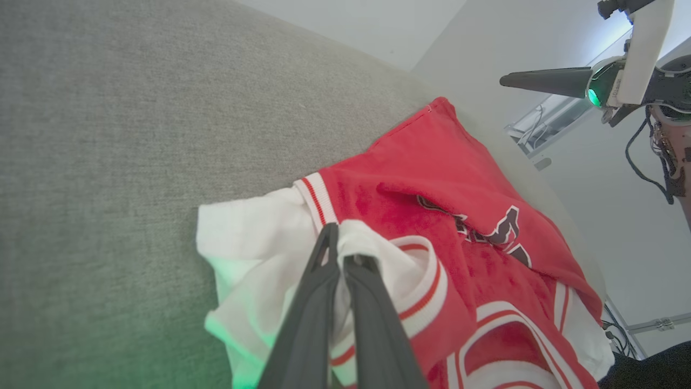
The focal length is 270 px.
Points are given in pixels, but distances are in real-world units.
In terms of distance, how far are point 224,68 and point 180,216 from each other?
0.377 ft

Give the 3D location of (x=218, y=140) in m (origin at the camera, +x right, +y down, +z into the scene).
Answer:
(-0.068, -0.025, 0.145)

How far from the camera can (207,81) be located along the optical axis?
166 millimetres

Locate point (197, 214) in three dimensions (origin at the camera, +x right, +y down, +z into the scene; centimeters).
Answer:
(-6.5, 1.3, 11.8)

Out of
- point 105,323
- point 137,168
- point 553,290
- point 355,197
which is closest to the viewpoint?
point 105,323

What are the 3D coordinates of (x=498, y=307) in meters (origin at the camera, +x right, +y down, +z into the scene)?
(0.110, 0.086, 0.184)

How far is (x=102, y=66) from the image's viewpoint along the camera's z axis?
137mm

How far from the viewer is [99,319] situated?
8.6cm

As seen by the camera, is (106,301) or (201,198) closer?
(106,301)

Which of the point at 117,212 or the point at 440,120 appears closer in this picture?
the point at 117,212

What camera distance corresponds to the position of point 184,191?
0.121 meters

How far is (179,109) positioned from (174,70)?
3.4 centimetres

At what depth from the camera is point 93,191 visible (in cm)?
10.3

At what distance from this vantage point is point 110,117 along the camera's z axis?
0.123 m

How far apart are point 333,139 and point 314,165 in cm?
3.4

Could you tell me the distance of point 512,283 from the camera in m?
0.210

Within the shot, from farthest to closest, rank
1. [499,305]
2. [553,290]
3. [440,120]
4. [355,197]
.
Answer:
1. [440,120]
2. [553,290]
3. [499,305]
4. [355,197]

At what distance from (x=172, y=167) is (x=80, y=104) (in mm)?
52

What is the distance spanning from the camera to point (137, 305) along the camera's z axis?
9.3 cm

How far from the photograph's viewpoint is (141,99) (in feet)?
0.450

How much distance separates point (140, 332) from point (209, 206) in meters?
0.052

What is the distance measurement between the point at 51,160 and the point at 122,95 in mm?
47
